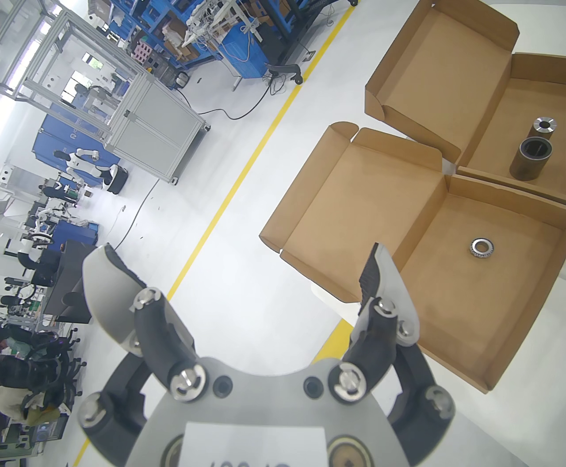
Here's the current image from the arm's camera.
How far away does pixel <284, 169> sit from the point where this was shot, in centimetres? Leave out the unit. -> 161.9
